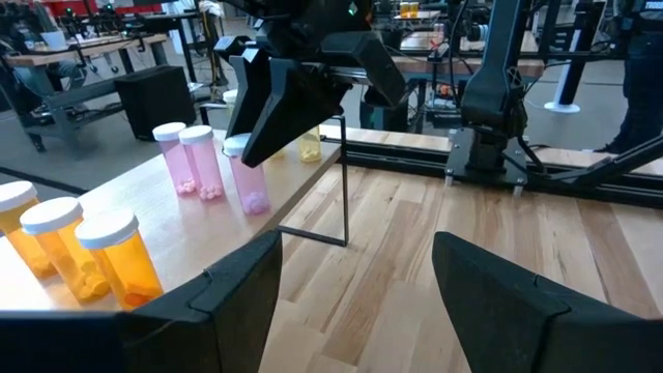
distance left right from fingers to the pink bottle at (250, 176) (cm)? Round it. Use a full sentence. The lateral move that lines the hand up with the pink bottle at (250, 176) is 7cm left.
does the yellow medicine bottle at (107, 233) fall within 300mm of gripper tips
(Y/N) Y
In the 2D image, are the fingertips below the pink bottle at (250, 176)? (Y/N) Y.
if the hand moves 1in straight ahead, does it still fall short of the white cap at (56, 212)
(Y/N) Y
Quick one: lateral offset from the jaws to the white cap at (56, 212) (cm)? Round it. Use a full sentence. The sideways correction needed to align the end effector with the white cap at (56, 212) is 16cm left.
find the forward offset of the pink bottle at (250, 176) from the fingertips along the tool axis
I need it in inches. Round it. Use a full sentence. The approach-axis offset between the TCP and the pink bottle at (250, 176) is 6in.
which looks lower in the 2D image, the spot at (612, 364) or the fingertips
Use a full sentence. The spot at (612, 364) is lower in the 2D image.
